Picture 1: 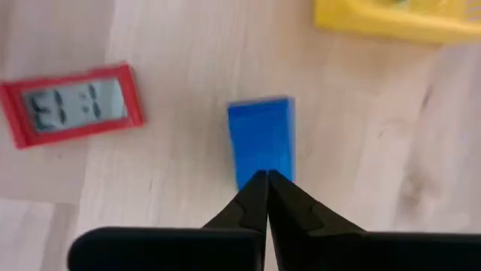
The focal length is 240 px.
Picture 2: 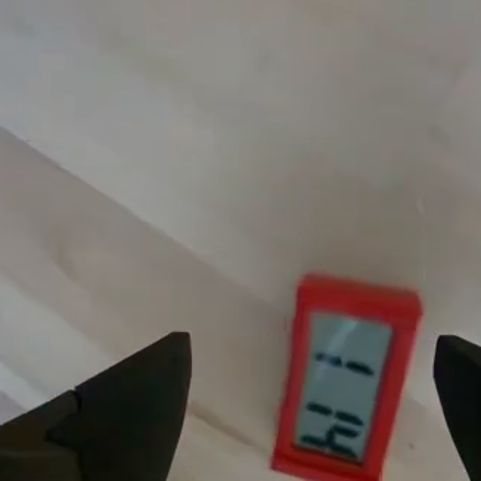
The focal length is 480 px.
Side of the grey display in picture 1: left.
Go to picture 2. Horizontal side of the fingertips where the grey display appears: right
